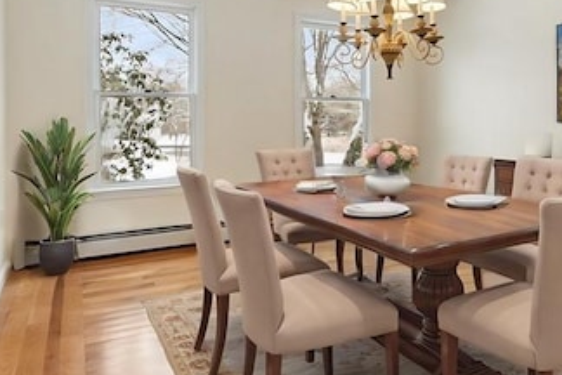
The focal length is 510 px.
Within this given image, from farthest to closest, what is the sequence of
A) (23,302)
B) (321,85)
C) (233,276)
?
(321,85) > (23,302) > (233,276)

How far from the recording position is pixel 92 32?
4.62 metres

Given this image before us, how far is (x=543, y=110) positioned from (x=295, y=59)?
98.4 inches

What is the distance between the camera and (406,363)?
2559 millimetres

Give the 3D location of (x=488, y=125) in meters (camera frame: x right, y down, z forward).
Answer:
(2.06, -0.60, 4.80)

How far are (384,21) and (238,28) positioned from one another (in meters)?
2.41

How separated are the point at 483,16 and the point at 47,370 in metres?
4.45

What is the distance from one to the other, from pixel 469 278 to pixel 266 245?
93.8 inches

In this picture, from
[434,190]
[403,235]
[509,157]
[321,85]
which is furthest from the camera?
[321,85]

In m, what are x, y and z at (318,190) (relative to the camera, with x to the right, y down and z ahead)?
(0.23, 0.01, 3.05)

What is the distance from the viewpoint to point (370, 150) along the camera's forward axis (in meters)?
2.75

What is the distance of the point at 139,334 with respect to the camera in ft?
10.4

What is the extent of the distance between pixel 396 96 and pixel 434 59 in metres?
0.61

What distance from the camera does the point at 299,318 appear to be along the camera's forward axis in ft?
6.49

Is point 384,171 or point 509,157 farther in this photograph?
point 509,157

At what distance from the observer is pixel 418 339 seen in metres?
2.56

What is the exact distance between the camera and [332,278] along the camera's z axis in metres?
2.34

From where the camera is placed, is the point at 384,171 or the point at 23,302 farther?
the point at 23,302

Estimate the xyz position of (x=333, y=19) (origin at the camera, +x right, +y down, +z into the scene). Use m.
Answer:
(0.57, -1.79, 5.30)

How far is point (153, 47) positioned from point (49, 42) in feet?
2.68

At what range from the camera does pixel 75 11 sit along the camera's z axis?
454 cm

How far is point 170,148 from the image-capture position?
5048 mm
